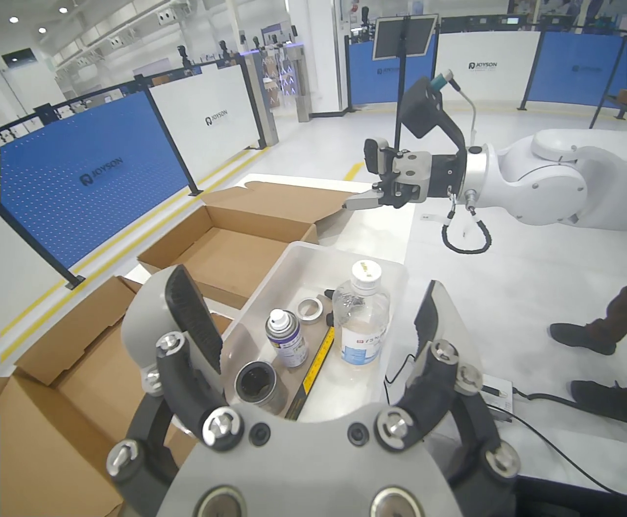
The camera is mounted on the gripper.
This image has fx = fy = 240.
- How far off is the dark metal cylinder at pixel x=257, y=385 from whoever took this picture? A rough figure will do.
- 0.28 m or so.
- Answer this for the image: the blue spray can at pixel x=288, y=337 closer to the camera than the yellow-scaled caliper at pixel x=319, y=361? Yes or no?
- yes
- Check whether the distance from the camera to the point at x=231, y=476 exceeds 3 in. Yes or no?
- no
